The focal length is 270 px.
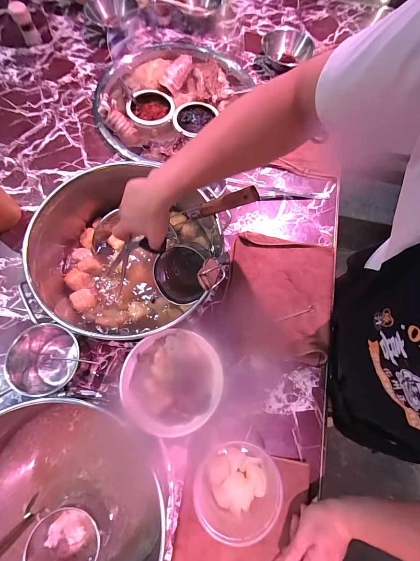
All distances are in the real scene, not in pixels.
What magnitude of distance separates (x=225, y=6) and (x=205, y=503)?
4.522 ft

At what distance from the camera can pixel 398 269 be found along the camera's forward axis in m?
0.27

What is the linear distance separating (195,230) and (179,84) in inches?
17.44

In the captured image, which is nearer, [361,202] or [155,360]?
[155,360]

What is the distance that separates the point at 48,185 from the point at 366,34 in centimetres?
68.7

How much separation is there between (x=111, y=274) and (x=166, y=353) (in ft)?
0.82

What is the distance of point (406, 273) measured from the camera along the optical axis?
0.847 ft

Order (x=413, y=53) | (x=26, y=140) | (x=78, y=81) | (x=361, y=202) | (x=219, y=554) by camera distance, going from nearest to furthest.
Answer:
1. (x=413, y=53)
2. (x=219, y=554)
3. (x=26, y=140)
4. (x=78, y=81)
5. (x=361, y=202)

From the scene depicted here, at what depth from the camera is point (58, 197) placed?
56.1 cm

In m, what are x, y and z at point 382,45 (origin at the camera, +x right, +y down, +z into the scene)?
(0.143, -0.193, 0.222)

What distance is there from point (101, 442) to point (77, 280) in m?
0.34

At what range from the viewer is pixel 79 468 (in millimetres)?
533

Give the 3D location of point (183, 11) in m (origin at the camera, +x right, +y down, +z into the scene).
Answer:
(-0.079, -0.813, 0.836)

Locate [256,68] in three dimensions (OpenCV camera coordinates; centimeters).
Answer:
(14.3, -64.0, 82.5)

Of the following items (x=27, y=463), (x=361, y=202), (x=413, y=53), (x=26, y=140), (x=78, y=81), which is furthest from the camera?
(x=361, y=202)

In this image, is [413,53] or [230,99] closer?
[413,53]

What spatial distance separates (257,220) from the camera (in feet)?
2.13

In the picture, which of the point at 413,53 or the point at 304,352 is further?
the point at 304,352

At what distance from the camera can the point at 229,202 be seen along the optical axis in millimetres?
467

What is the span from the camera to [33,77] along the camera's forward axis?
2.564ft

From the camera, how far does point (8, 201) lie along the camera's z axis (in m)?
0.62

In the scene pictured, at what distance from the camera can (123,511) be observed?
0.51 m

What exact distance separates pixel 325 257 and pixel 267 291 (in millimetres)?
161
